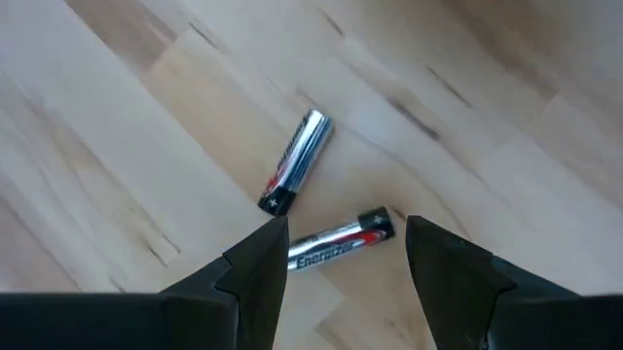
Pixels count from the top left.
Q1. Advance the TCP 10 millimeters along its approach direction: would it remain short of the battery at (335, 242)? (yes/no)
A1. yes

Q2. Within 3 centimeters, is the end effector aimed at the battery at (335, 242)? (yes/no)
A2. yes

